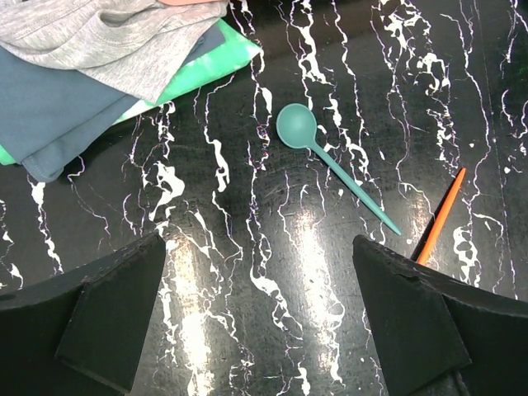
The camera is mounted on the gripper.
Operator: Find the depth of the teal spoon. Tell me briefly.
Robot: It's 12.5 inches away.
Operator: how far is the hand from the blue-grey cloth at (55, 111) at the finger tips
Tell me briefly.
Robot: 9.3 inches, roughly.
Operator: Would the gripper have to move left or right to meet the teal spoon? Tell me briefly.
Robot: Pretty sure it's right.
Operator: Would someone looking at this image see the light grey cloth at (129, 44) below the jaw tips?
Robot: No.
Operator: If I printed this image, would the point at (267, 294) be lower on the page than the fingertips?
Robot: Yes.
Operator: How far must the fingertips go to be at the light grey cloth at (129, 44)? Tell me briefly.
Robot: Around 8.6 inches to the light grey cloth at (129, 44).
